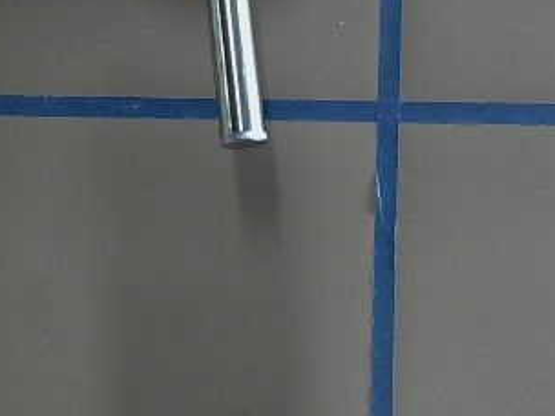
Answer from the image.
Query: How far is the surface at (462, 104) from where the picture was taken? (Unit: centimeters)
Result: Approx. 38.1 centimetres
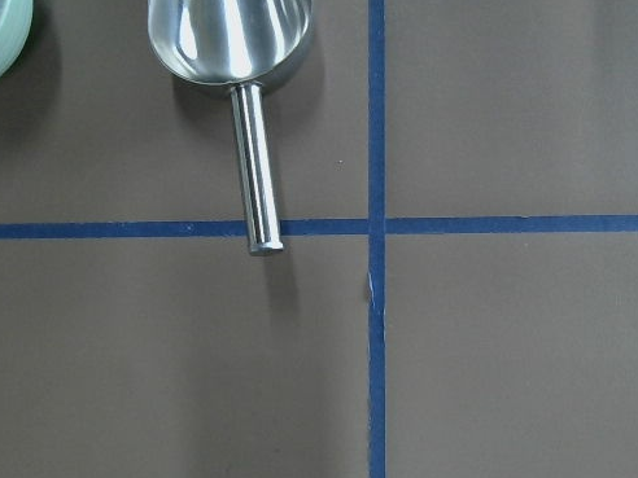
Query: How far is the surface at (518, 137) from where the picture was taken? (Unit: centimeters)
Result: Approx. 36.3 centimetres
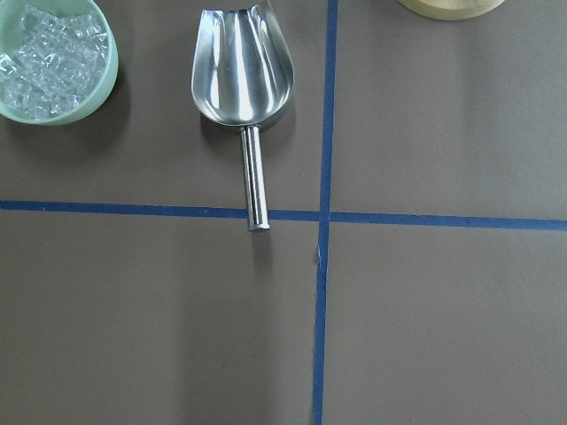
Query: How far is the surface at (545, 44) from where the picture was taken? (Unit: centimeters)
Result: Approx. 40.6 centimetres
